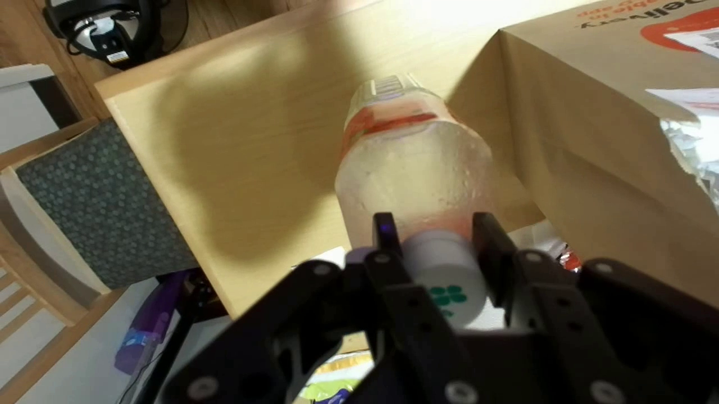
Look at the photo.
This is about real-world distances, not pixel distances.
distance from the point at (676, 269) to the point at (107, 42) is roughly 120 cm
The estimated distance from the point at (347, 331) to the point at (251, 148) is 52 cm.
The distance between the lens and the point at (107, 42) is 102 cm.
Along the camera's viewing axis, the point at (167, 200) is 65 cm out.
